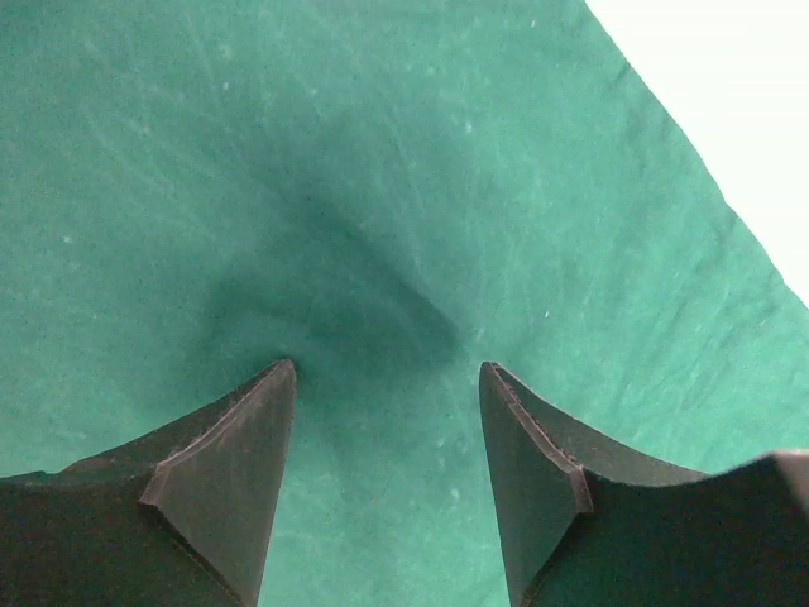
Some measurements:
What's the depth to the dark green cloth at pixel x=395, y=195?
Somewhere near 0.146 meters.
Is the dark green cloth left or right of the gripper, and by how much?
0.003 meters to the right, roughly.
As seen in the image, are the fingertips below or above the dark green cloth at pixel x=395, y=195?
The fingertips appear below the dark green cloth at pixel x=395, y=195 in the image.
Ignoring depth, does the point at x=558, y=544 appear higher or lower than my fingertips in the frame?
The point at x=558, y=544 is lower in the frame.
